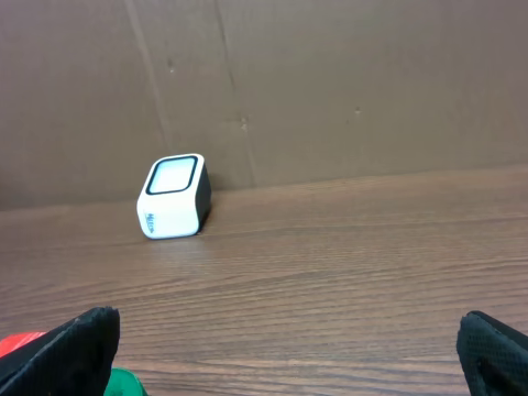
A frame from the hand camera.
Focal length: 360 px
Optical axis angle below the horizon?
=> 25 degrees
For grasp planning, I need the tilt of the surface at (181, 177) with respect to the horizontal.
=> 20 degrees
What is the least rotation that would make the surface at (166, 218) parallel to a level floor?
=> 87 degrees
